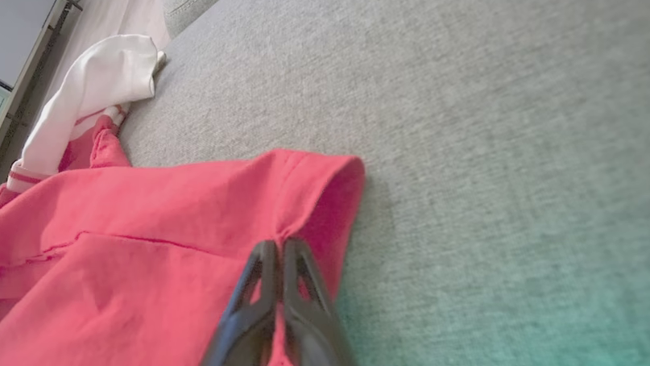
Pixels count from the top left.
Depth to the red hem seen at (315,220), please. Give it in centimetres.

About 10.7 cm.

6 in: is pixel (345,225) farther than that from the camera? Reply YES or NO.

NO.

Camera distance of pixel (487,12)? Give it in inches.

About 4.9 in.

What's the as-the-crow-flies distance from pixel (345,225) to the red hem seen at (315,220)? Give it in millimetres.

About 8 mm.

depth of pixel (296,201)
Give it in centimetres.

About 10.6 cm.

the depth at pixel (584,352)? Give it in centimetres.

About 7.6 cm.

